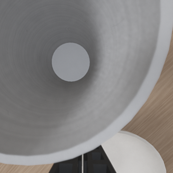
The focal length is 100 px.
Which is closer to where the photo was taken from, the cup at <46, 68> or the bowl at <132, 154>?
The cup

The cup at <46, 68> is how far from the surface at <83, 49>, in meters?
Approx. 0.049 m

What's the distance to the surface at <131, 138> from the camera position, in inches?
Approx. 5.1 in

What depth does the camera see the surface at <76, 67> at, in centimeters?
Approx. 12.9 cm

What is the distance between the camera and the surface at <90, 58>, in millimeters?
Approx. 123 mm

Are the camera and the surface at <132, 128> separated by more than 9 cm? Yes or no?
Yes

